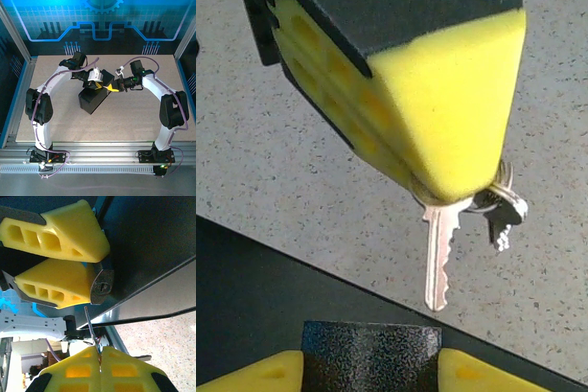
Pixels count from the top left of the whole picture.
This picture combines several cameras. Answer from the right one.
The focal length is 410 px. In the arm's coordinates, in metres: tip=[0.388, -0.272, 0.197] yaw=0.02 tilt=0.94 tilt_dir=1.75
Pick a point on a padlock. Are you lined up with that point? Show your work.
Padlock: at (371, 391)
Going straight down, the gripper lands at: (368, 377)
Error right in the image: about 0.003 m
Error up in the image: about -0.004 m
Image right, in the arm's axes = (cos(yaw), sin(yaw)) = (cos(0.02), sin(0.02)) = (1.000, 0.020)
Image up, in the arm's axes = (-sin(yaw), cos(yaw)) = (-0.020, 1.000)
Move = error right * image right + error up * image up = 0.003 * (1.000, 0.020) + (-0.004) * (-0.020, 1.000) = (0.003, -0.004) m
New position = tip + move = (0.388, -0.272) + (0.003, -0.004) = (0.391, -0.276) m
Distance to move = sqrt(0.003^2 + (-0.004)^2) = 0.005 m
Lined up (within 0.02 m)? 0.005 < 0.02, so yes
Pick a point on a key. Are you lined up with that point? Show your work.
Key: at (438, 254)
Going straight down, the gripper lands at: (368, 377)
Error right in the image: about 0.018 m
Error up in the image: about 0.025 m
Image right, in the arm's axes = (cos(yaw), sin(yaw)) = (cos(0.02), sin(0.02)) = (1.000, 0.020)
Image up, in the arm's axes = (-sin(yaw), cos(yaw)) = (-0.020, 1.000)
Move = error right * image right + error up * image up = 0.018 * (1.000, 0.020) + 0.025 * (-0.020, 1.000) = (0.017, 0.025) m
New position = tip + move = (0.388, -0.272) + (0.017, 0.025) = (0.405, -0.247) m
Distance to move = sqrt(0.017^2 + 0.025^2) = 0.030 m
Lined up (within 0.02 m)? 0.030 >= 0.02, so no
